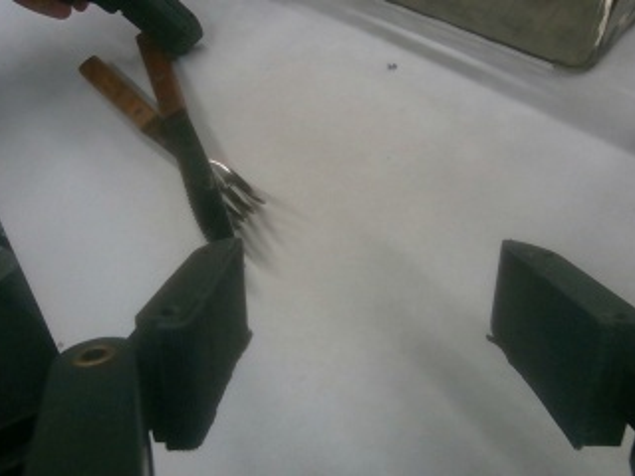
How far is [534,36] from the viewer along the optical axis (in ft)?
0.60

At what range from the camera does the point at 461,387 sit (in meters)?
0.14

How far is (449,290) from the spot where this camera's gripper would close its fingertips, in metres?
0.06

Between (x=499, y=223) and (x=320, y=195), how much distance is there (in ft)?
0.25

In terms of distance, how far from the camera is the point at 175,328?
2.59 inches

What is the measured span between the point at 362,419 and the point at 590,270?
93mm

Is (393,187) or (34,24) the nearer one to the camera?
(393,187)

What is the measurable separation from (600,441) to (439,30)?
0.673 feet

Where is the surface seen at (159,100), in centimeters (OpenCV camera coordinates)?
(-9.0, -7.9, 24.8)

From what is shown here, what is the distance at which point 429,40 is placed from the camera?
0.22 meters

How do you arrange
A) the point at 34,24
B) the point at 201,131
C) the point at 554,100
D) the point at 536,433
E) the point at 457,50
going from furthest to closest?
the point at 34,24 > the point at 201,131 > the point at 457,50 > the point at 554,100 > the point at 536,433

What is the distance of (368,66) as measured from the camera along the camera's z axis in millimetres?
222

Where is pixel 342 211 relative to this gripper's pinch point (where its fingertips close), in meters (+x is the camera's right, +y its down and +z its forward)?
(-0.002, -0.018, 0.073)

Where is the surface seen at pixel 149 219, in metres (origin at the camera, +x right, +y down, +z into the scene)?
(-0.082, -0.009, 0.214)

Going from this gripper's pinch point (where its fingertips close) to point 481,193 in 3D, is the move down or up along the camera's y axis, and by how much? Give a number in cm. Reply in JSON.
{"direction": "up", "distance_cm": 2.4}

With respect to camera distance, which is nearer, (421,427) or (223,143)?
(421,427)

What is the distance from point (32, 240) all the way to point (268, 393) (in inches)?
6.33

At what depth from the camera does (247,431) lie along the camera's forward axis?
0.501 feet

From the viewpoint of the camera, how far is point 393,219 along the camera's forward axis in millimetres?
176

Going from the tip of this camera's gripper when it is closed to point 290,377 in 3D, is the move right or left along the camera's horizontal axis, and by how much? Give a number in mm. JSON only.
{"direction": "left", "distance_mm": 22}

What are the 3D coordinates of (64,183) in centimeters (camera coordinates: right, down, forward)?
(-14.2, -3.1, 24.5)

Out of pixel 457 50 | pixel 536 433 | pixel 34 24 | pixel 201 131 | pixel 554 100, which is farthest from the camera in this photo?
pixel 34 24

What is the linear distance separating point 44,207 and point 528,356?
0.821 feet

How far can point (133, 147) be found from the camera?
24.3cm

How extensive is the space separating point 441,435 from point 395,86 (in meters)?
0.16

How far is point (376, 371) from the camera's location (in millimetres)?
150

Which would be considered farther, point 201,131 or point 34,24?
point 34,24
